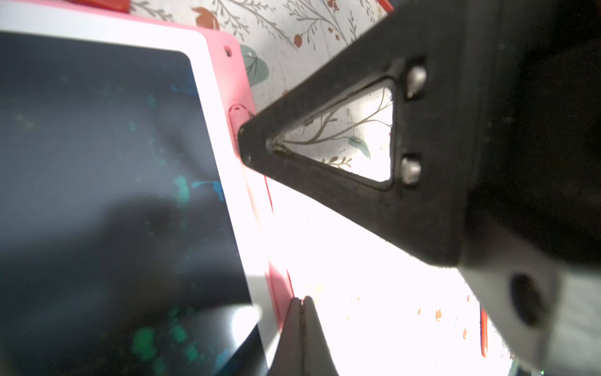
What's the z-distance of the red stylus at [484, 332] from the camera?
230 millimeters.

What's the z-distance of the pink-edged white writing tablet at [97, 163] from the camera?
68 millimeters.

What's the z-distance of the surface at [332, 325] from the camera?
119 millimeters.

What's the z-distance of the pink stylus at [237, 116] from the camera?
96 millimeters.

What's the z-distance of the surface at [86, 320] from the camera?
62 millimeters.

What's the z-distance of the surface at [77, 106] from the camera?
67 millimeters.

